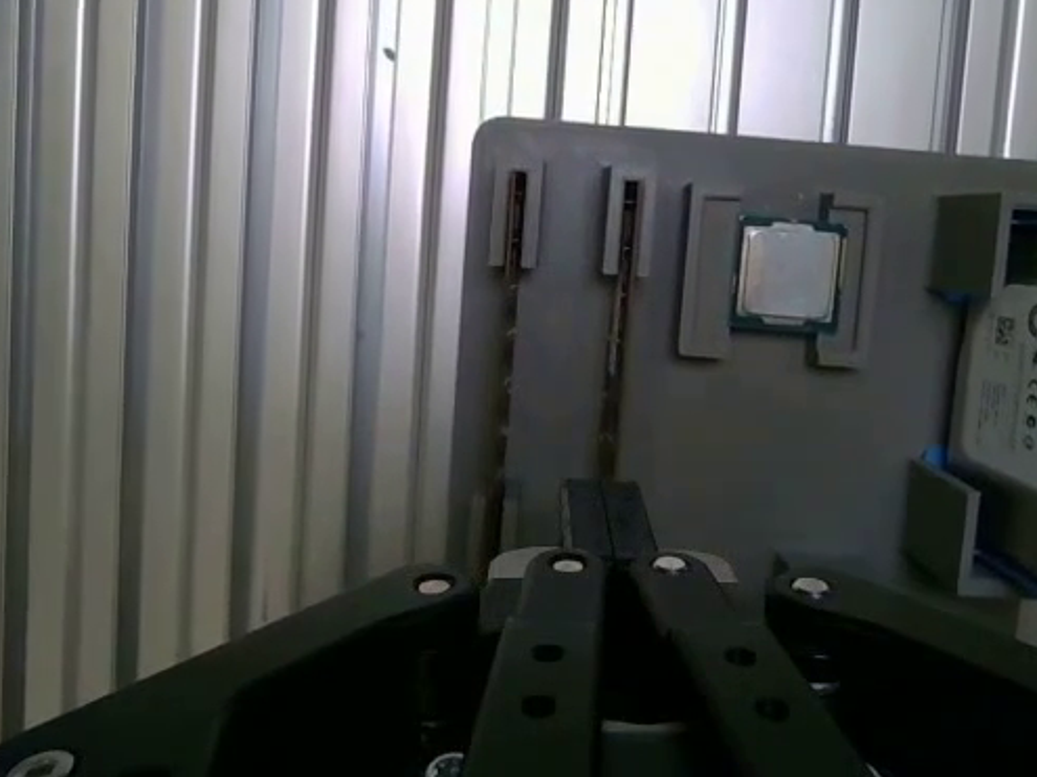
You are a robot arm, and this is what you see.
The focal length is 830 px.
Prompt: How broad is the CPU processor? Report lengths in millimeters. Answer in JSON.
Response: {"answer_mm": 34}

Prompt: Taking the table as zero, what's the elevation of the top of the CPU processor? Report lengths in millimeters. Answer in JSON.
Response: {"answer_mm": 20}

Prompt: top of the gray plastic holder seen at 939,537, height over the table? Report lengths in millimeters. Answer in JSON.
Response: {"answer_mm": 45}

